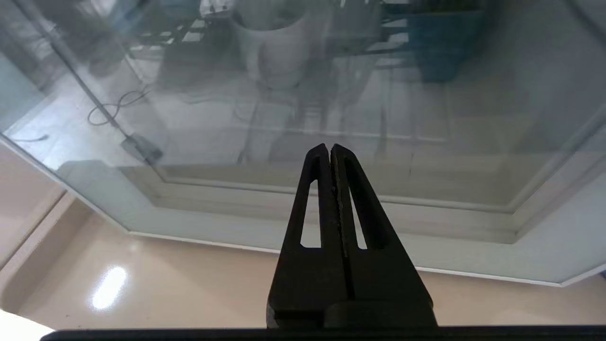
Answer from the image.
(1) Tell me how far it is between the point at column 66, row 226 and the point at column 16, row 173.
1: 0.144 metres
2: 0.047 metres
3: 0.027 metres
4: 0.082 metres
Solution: 1: 0.144 metres
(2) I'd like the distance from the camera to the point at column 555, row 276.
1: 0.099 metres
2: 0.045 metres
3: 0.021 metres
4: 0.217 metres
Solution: 4: 0.217 metres
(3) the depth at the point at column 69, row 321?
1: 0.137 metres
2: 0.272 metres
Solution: 2: 0.272 metres
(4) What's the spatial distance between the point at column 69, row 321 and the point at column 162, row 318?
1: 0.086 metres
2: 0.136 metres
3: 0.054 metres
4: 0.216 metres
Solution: 1: 0.086 metres
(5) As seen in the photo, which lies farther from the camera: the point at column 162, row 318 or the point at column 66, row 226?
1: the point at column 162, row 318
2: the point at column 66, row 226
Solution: 2: the point at column 66, row 226
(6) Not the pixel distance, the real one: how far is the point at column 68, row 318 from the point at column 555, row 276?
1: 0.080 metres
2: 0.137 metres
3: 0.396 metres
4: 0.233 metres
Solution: 3: 0.396 metres
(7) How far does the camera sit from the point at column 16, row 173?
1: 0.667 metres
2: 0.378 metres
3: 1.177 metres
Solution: 2: 0.378 metres
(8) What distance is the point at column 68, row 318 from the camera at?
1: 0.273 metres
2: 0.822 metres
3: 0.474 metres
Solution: 1: 0.273 metres
